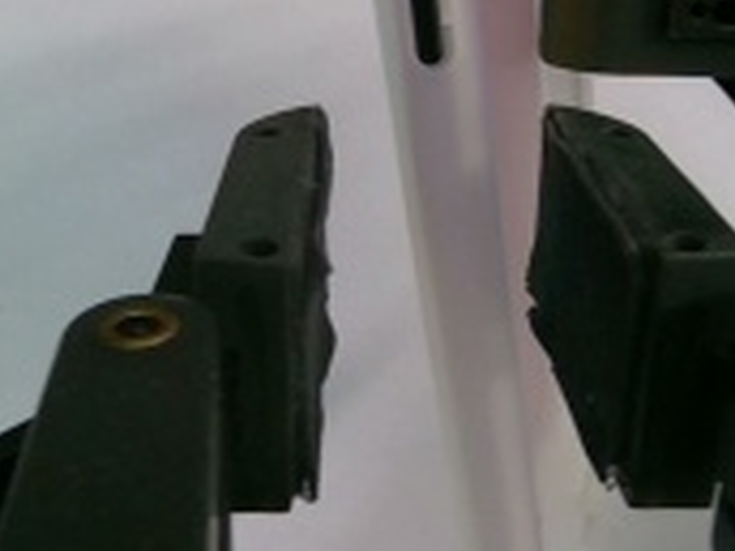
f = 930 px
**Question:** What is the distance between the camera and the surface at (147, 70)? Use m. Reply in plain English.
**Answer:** The estimated depth of the surface at (147, 70) from the camera is 0.27 m.

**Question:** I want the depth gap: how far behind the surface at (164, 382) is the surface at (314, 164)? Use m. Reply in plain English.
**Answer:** The depth gap between the surface at (164, 382) and the farther surface at (314, 164) is 0.03 m.

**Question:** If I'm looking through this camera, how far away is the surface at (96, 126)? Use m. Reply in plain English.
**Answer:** The photo places the surface at (96, 126) at a depth of 0.26 m.

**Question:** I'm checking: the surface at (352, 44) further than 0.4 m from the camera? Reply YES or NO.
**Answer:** NO

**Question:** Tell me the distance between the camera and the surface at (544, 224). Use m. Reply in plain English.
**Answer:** The photo places the surface at (544, 224) at a depth of 0.11 m.

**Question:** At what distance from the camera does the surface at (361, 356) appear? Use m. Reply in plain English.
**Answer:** The surface at (361, 356) lies at roughly 0.27 m from the camera.

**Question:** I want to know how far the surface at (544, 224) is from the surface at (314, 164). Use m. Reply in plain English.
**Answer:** A straight line from the surface at (544, 224) to the surface at (314, 164) would be 0.03 m long.

